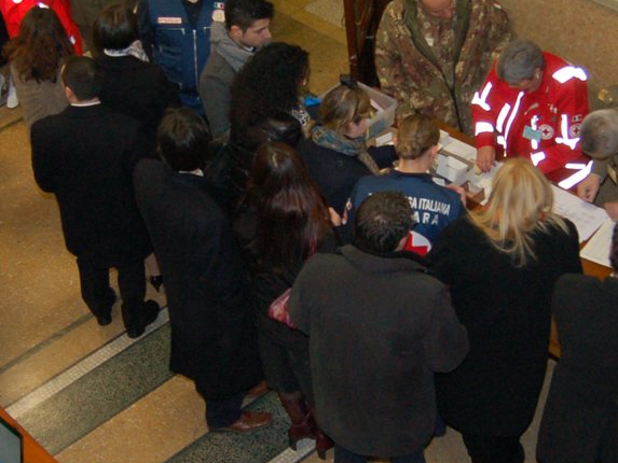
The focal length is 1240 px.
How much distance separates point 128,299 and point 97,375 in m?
0.38

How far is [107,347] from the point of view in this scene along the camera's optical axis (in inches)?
239

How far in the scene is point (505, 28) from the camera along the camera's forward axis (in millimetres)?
5860

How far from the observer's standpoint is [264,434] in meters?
5.47

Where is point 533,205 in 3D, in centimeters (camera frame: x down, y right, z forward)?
(-9, 77, 421)

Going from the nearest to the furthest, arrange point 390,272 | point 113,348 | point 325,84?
point 390,272
point 113,348
point 325,84

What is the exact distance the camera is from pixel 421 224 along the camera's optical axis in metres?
4.61

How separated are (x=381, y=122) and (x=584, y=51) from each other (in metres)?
1.02

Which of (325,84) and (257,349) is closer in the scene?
(257,349)

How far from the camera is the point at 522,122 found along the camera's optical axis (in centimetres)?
536

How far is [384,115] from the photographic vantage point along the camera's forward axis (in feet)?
19.2

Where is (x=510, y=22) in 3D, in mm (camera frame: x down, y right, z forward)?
(-1008, 969, 5889)

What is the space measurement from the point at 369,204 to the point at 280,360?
130 cm

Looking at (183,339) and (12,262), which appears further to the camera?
(12,262)

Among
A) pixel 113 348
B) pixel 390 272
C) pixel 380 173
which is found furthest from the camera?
pixel 113 348

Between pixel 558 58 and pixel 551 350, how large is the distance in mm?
1480

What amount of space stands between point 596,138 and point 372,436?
1410 mm

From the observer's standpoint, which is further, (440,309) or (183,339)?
(183,339)

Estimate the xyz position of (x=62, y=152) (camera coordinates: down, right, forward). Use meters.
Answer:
(-0.35, -1.07, 5.37)

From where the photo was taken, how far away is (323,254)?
422 cm

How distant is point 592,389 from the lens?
4.07m

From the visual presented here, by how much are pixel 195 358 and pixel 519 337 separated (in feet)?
4.74

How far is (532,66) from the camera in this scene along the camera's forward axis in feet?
17.0
